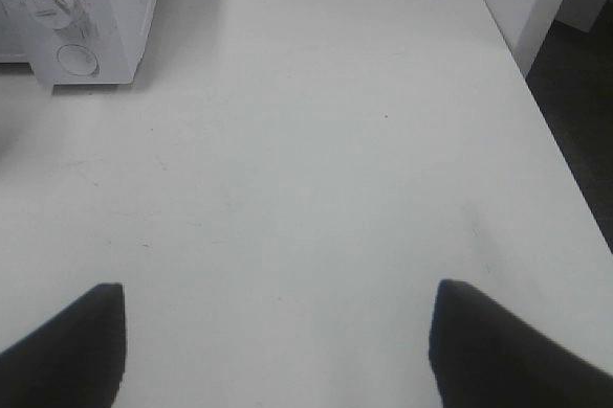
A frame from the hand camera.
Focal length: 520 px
* **the microwave at (x=80, y=16) along-axis distance ahead of gripper:** 38 cm
* **wrist-cam gripper alignment to the microwave at (x=80, y=16):** left by 16 cm / up by 5 cm
